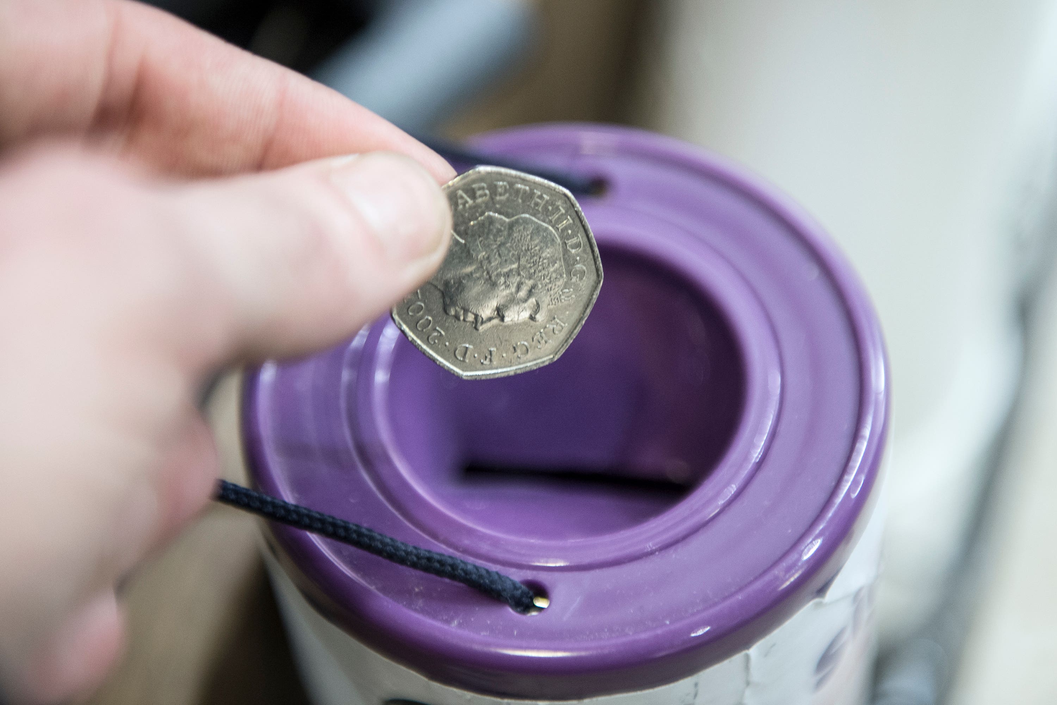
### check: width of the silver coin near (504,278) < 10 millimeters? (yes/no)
no

